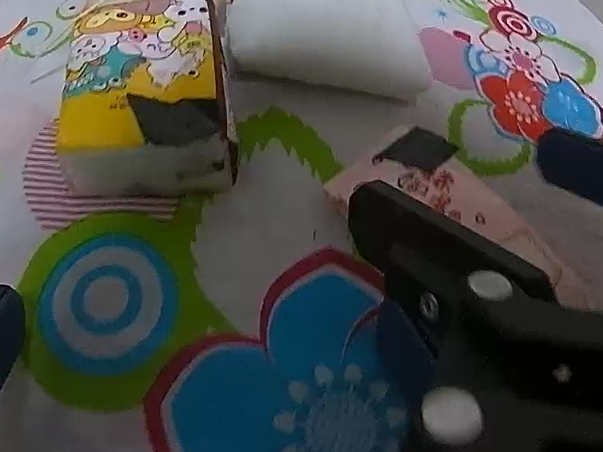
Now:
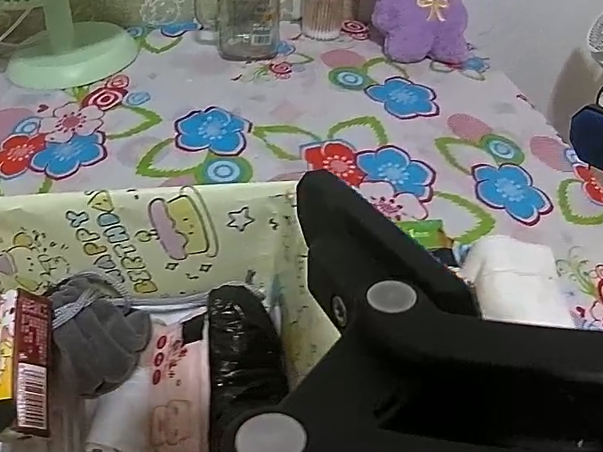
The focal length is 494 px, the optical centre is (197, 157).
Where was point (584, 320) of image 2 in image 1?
[469, 45]
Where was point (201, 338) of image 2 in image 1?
out of view
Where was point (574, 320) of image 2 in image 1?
[451, 42]
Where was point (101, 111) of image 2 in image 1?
out of view
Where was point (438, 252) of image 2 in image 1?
out of view
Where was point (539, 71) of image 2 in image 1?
out of view
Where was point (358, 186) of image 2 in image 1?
out of view
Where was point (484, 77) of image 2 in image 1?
out of view
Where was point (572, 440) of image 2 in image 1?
on the gripper
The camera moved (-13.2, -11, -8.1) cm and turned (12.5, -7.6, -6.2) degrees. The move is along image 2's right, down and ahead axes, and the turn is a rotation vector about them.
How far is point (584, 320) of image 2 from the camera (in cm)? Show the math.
Match in image 1: (469, 45)
Lens distortion: too large to triangulate
Estimated depth ≈ 25.7 cm
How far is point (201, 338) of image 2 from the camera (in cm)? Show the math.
Match in image 1: out of view, so can't triangulate
Estimated depth ≈ 23.9 cm
